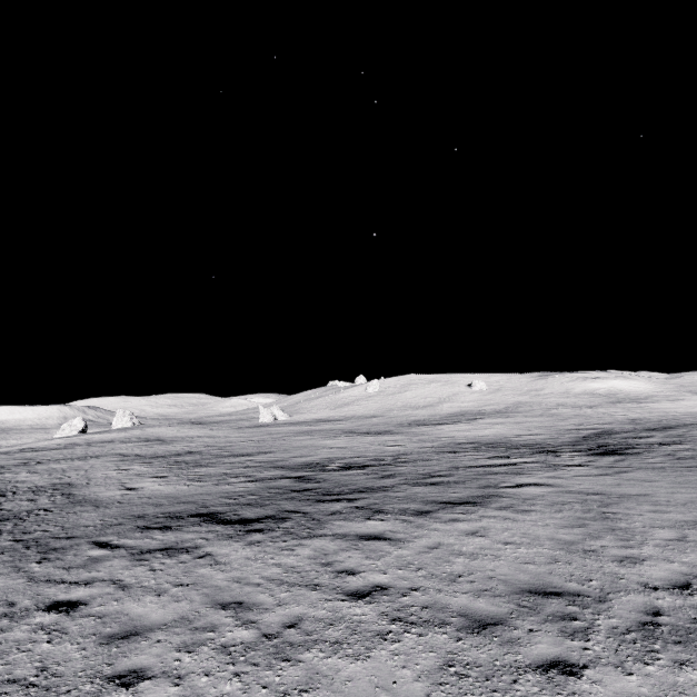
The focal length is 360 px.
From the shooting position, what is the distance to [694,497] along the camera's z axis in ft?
37.1

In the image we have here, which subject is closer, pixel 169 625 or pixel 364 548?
pixel 169 625

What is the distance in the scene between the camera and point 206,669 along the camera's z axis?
16.3ft

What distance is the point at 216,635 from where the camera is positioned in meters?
5.74

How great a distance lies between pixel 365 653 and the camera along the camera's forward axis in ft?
16.9

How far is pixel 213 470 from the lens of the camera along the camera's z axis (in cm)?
2194

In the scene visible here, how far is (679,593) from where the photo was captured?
6179 millimetres

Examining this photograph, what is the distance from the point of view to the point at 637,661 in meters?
4.69

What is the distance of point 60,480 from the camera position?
2092 centimetres

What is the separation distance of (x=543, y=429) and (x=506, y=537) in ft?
92.7

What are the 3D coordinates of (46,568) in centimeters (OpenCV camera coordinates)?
(-741, 543, 869)

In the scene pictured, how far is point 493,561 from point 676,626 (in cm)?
302

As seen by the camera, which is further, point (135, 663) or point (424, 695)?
point (135, 663)

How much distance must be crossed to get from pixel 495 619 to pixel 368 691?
2.48m

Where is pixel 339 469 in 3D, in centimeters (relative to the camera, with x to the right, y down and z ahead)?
(-50, 681, 1979)

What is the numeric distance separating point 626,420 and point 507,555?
125 feet

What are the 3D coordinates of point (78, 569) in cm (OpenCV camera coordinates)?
(-650, 535, 853)

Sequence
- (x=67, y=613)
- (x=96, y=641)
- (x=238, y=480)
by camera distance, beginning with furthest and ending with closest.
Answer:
(x=238, y=480) > (x=67, y=613) > (x=96, y=641)

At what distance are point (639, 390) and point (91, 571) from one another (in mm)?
80148

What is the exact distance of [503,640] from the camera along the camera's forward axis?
5.24 meters

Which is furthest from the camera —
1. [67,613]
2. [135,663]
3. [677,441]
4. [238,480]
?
[677,441]

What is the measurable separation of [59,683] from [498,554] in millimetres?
8047

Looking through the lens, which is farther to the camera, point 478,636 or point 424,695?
point 478,636
